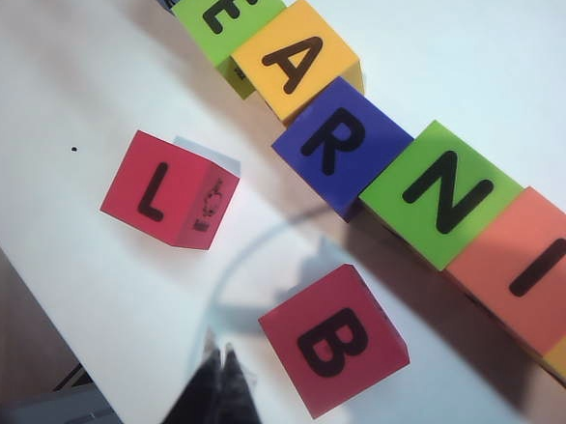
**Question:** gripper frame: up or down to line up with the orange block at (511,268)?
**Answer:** down

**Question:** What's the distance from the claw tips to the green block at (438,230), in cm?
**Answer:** 14 centimetres

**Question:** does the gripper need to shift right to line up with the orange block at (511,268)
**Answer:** yes

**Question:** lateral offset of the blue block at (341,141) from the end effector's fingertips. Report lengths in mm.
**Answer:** 45 millimetres to the right

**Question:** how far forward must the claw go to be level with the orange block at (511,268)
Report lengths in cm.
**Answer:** 8 centimetres

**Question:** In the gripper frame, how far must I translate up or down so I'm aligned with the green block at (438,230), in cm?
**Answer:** 4 centimetres down

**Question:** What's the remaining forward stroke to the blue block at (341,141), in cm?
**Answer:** 13 centimetres

